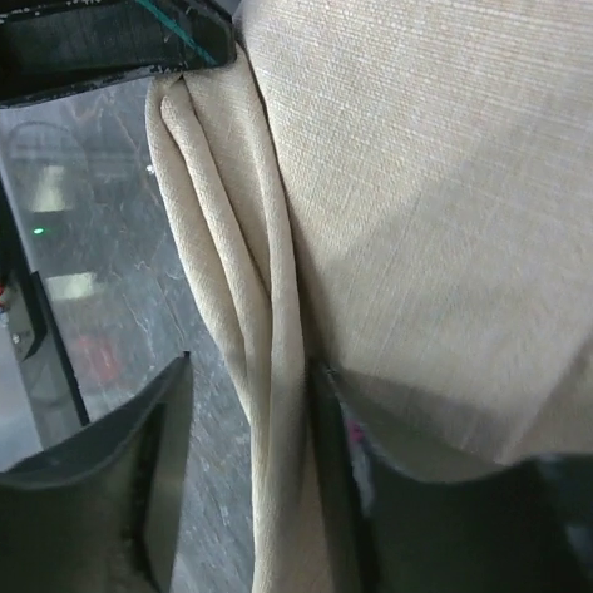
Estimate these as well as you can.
Please report the left/right offset of the cloth near 411,187 from the gripper. Measure in cm. Digits only. Use signs: + is right. +4.1
Distance of the cloth near 411,187 from the lens in cm? Digits only. 12.2
